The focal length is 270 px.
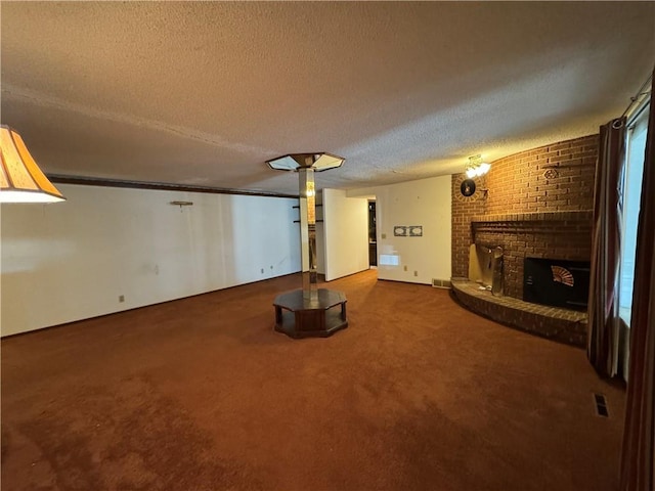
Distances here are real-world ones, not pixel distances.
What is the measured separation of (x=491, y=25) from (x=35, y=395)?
3960 mm

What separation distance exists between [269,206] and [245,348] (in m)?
4.36

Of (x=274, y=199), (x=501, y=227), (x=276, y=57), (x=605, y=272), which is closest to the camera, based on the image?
(x=276, y=57)

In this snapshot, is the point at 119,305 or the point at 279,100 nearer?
the point at 279,100

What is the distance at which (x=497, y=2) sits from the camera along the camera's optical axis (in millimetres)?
1018

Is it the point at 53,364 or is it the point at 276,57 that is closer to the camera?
the point at 276,57

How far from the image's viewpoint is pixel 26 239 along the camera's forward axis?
3.61 meters

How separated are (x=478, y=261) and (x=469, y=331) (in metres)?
1.80

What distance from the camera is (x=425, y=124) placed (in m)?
2.27

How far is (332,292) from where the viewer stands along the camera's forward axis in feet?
13.0

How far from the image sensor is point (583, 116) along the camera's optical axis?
88.6 inches

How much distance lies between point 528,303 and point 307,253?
2857 mm

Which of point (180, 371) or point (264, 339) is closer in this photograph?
point (180, 371)

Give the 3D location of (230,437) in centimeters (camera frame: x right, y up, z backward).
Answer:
(-62, -124, -177)

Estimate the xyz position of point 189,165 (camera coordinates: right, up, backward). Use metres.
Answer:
(-1.75, 1.02, -3.48)

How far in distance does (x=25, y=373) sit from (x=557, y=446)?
436cm

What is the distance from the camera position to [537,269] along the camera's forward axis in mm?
3367

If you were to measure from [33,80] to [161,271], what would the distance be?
158 inches

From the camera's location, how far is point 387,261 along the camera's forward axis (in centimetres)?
611

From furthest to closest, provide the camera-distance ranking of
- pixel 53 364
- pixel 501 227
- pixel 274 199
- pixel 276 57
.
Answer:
pixel 274 199 → pixel 501 227 → pixel 53 364 → pixel 276 57

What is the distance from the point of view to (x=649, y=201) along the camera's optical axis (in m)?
1.05

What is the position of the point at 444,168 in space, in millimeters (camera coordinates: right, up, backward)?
(1848, 1218, -4324)

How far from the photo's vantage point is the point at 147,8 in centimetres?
100
